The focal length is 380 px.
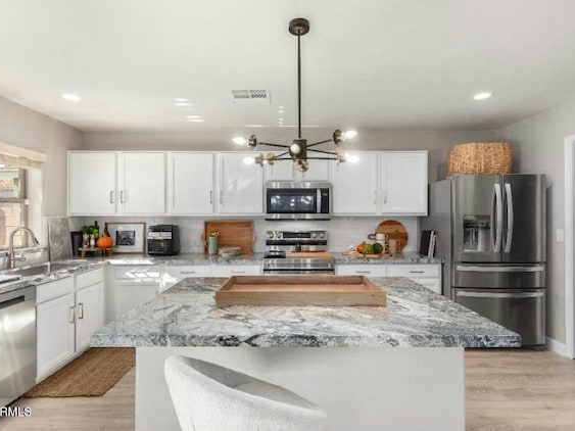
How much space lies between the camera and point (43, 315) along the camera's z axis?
2929 millimetres

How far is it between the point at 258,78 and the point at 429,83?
1.37m

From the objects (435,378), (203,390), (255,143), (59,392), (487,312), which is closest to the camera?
(203,390)

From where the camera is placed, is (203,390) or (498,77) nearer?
(203,390)

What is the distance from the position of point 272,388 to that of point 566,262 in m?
3.52

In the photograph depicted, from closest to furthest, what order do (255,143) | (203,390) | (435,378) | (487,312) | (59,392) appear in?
(203,390) → (435,378) → (255,143) → (59,392) → (487,312)

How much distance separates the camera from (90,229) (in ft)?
14.7

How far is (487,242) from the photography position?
3.85 meters

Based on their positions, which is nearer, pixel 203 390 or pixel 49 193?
pixel 203 390

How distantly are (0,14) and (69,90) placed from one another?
3.98 ft

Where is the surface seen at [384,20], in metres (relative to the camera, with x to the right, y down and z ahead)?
(0.53, -1.07, 2.09)

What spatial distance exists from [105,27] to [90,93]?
1.30 meters

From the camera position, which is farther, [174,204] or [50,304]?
[174,204]

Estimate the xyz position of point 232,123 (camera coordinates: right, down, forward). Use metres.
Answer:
(-0.63, -1.06, 4.33)

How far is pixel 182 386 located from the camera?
1.05 metres

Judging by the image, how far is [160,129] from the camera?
15.0ft

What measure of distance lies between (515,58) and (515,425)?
2.41m

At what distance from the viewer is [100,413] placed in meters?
2.60

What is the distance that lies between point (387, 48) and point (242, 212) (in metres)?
2.51

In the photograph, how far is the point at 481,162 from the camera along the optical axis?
4005mm

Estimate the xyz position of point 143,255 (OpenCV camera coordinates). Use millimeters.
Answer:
(-1713, 479, 4500)

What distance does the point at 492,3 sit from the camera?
6.28 ft

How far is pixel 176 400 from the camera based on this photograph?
3.60 feet
